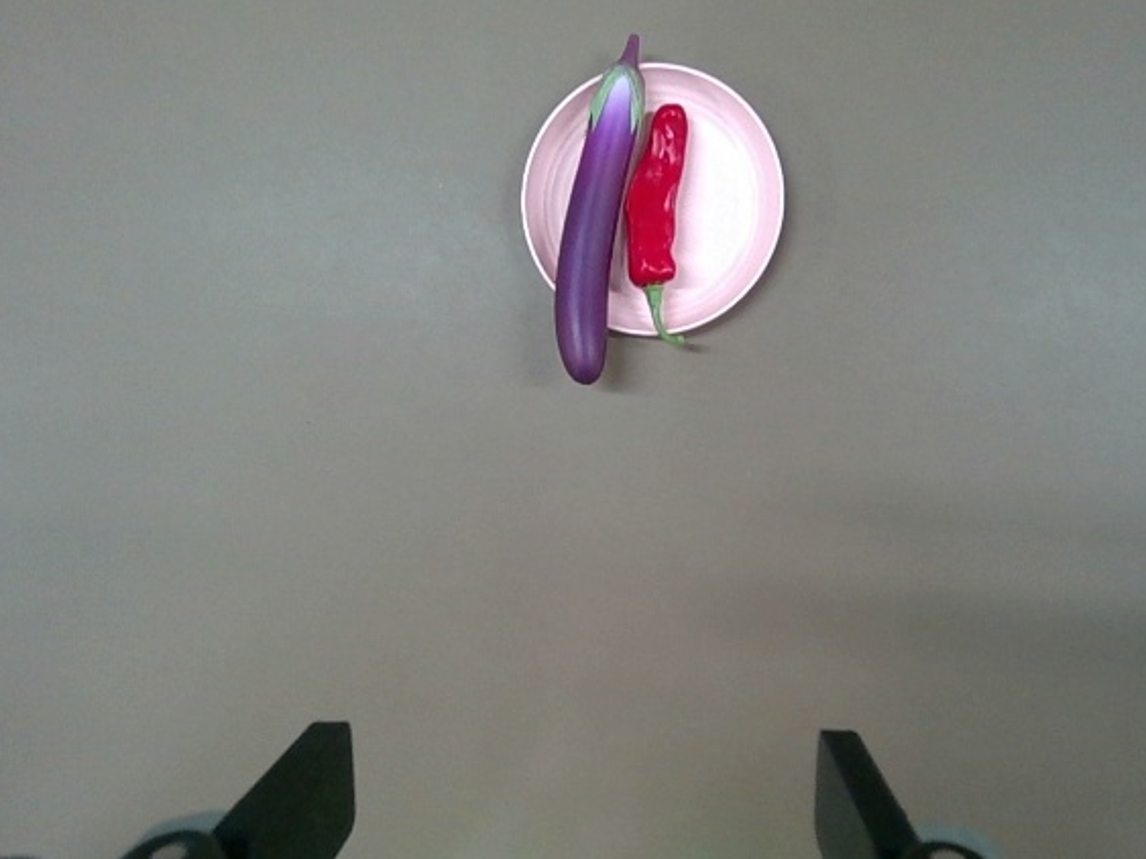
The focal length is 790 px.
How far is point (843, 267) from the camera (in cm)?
61.6
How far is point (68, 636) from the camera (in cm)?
70.3
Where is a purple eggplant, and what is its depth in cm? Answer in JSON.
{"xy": [617, 102], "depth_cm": 55.3}
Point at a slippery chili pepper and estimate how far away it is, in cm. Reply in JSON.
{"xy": [654, 188], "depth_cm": 57.2}
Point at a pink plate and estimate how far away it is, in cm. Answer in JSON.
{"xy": [731, 192], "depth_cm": 60.7}
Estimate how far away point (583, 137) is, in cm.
60.2
